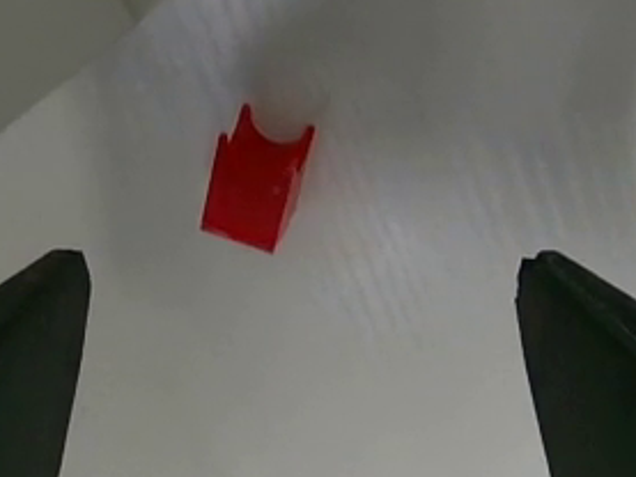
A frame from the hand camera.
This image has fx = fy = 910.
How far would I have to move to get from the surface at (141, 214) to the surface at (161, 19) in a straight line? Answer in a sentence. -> My estimate is 47 millimeters.
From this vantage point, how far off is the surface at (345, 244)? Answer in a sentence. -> It's roughly 196 millimeters from the lens.
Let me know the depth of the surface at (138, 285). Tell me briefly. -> Approximately 216 millimeters.
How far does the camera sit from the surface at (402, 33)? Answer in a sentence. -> The camera is 168 millimeters from the surface at (402, 33).
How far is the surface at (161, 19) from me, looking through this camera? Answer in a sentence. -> Its depth is about 178 millimeters.
